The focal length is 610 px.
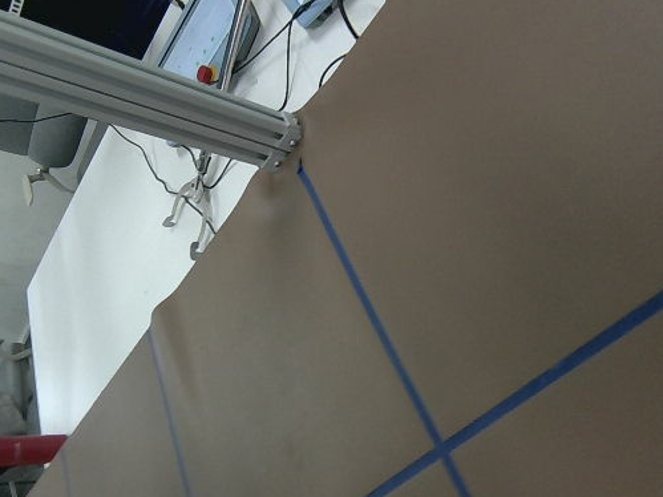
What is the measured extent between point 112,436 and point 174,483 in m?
0.220

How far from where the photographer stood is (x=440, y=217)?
544 millimetres

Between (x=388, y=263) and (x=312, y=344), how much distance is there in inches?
5.12

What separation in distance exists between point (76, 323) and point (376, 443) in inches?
43.33

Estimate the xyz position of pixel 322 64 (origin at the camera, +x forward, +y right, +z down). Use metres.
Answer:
(0.872, -0.014, -0.258)

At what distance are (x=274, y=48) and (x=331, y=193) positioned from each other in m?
0.409

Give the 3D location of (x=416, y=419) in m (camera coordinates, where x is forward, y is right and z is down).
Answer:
(0.532, 0.073, 0.148)

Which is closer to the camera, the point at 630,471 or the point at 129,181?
the point at 630,471

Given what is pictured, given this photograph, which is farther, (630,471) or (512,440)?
(512,440)

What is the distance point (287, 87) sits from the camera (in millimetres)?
924

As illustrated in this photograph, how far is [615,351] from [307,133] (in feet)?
1.326

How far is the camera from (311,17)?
33.74 inches

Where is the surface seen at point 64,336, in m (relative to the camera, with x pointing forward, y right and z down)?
(1.485, -0.663, 0.219)

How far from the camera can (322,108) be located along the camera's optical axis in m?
0.687

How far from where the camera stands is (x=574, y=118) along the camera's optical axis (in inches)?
18.36

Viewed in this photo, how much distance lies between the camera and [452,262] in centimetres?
52.9

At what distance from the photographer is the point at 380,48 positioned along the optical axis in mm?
633

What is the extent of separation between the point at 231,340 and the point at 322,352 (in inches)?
6.69

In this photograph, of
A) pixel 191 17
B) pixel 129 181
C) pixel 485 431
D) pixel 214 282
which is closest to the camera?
pixel 485 431

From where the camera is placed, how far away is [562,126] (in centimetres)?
47.3

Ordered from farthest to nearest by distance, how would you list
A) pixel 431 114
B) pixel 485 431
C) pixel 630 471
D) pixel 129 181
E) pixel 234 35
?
pixel 129 181 > pixel 234 35 > pixel 431 114 > pixel 485 431 > pixel 630 471

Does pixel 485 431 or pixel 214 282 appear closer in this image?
pixel 485 431

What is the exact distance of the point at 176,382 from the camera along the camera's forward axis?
84.5cm
